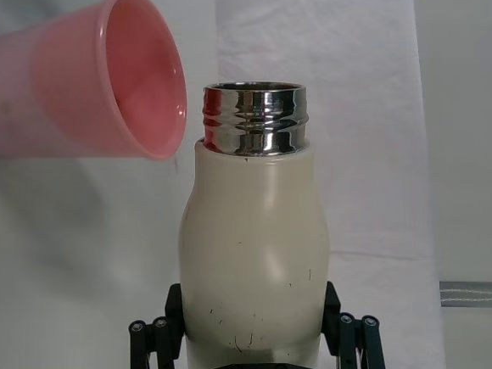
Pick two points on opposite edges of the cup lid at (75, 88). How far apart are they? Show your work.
True size ≈ 5.6 cm
Edge pixels: (75, 12), (75, 156)
Size in pixels = 156 - 12 = 144 px
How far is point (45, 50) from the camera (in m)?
0.115
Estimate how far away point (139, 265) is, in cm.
27.1
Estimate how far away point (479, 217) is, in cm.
69.9
